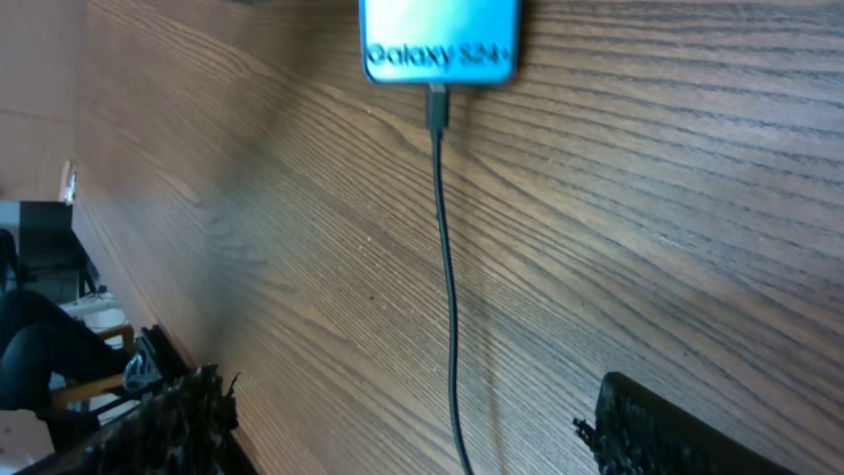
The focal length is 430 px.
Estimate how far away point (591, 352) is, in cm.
21.1
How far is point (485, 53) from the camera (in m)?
0.20
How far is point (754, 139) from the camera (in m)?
0.17
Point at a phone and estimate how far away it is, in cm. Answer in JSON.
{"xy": [443, 41], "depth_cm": 20.3}
